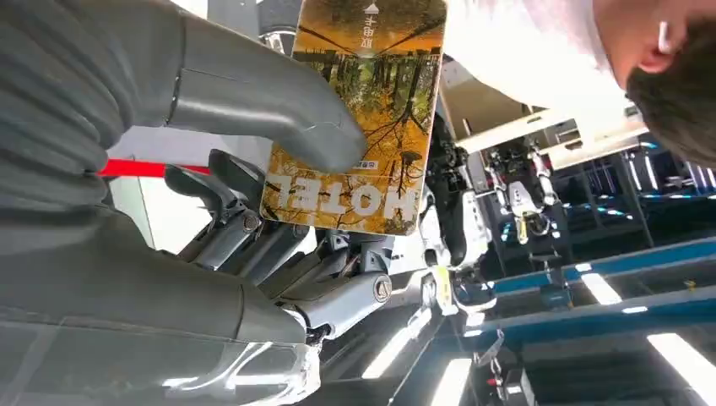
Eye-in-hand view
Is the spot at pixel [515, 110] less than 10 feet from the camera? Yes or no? yes
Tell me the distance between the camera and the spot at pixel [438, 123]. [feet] approximately 6.9 feet
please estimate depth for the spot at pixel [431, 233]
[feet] approximately 5.9 feet
